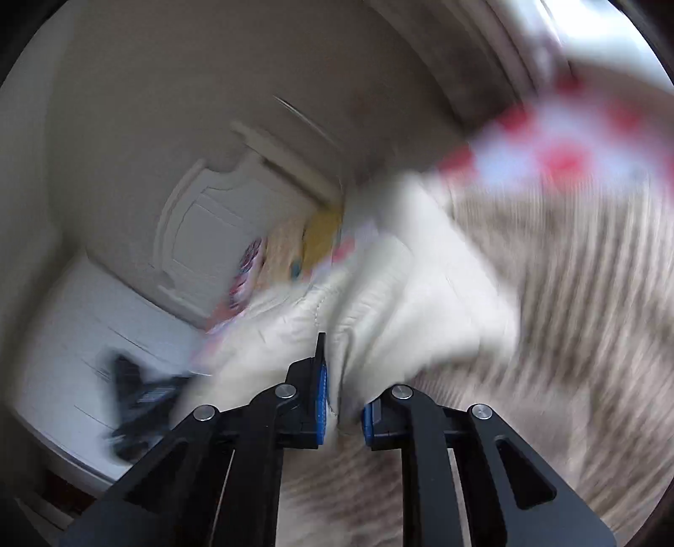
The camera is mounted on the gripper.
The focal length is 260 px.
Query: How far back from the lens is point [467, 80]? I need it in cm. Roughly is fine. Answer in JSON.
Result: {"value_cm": 47}
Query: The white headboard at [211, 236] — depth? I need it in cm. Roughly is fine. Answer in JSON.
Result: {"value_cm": 133}
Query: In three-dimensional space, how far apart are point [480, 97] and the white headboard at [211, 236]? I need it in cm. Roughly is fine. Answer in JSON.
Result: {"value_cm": 141}
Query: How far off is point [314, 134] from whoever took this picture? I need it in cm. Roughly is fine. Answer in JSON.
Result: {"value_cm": 94}
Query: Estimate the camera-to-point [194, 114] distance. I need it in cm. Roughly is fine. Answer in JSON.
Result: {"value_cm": 86}
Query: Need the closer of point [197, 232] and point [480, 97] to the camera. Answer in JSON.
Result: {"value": "point [480, 97]"}
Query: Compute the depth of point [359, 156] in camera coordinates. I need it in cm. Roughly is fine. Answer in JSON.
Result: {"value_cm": 100}
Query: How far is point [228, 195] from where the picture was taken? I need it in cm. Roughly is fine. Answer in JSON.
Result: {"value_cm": 114}
